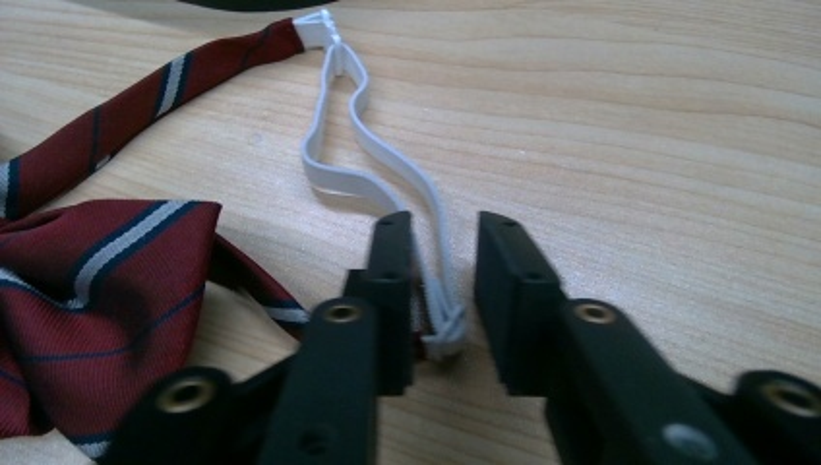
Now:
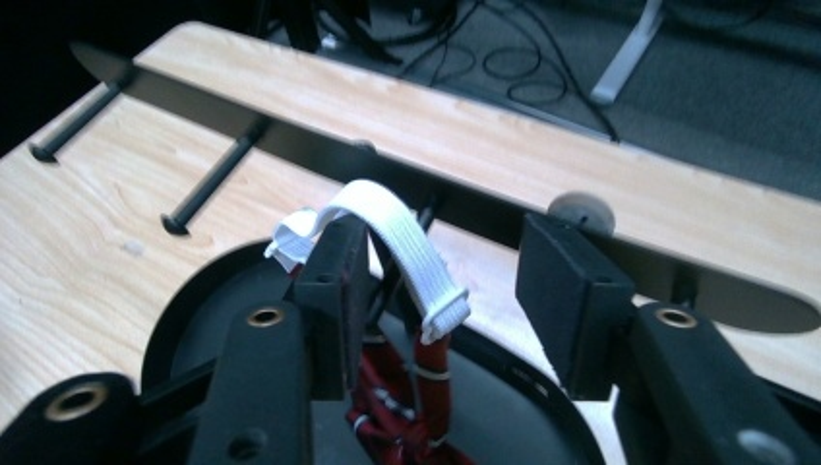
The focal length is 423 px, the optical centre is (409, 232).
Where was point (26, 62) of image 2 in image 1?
out of view
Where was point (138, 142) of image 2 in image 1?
out of view
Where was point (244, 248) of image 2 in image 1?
out of view
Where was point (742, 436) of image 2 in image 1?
on the gripper
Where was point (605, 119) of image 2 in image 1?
out of view
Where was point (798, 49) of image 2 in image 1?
out of view
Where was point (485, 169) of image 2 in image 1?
out of view
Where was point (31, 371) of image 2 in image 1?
out of view
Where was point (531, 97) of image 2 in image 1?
out of view
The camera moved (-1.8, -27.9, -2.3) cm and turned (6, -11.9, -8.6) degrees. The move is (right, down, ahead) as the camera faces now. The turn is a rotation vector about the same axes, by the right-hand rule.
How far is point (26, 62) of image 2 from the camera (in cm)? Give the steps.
Same point in image 1: out of view, so can't triangulate
Estimated depth ≈ 86.1 cm
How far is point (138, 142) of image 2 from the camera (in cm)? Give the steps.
Same point in image 1: out of view, so can't triangulate
Estimated depth ≈ 43.1 cm
